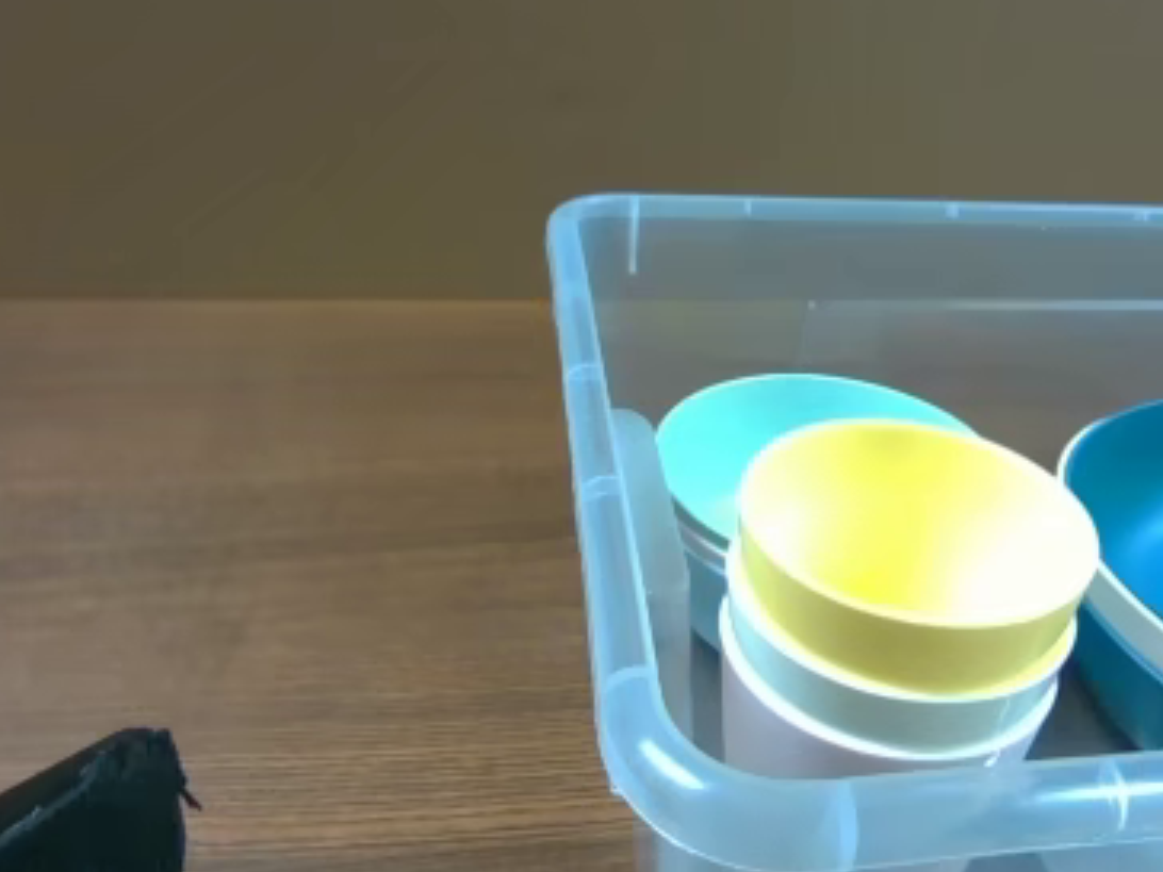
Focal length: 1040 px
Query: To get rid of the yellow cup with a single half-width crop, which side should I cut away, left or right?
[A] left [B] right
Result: [B]
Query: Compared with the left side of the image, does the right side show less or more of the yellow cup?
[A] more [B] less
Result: [A]
